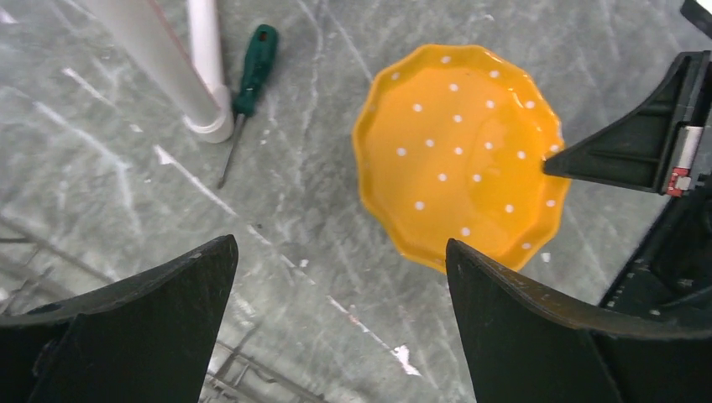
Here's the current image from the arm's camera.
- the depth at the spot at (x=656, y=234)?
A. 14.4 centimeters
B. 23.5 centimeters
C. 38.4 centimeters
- C. 38.4 centimeters
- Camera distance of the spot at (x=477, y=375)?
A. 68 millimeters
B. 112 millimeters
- B. 112 millimeters
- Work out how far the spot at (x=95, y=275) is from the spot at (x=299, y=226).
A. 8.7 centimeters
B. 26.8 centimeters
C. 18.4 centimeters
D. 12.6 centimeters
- C. 18.4 centimeters
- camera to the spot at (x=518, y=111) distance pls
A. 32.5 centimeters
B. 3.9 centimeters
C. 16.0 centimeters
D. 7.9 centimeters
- A. 32.5 centimeters
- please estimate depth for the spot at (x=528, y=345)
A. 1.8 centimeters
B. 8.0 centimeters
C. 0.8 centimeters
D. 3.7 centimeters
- B. 8.0 centimeters
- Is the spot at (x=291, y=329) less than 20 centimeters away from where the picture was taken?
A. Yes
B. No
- B. No
